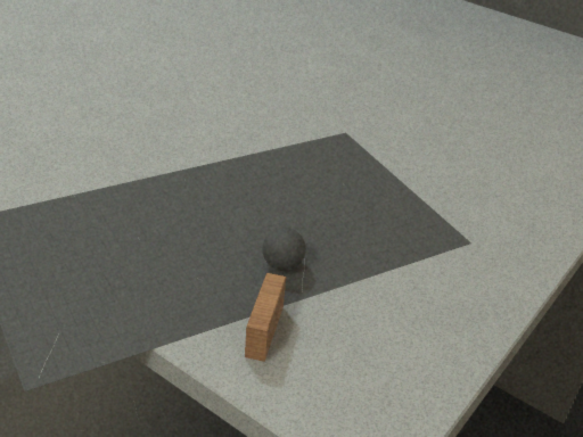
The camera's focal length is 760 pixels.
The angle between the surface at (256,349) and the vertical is 0°.
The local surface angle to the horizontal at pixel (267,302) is 0°.
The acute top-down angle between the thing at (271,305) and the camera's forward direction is 9°.
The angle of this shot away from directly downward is 53°.
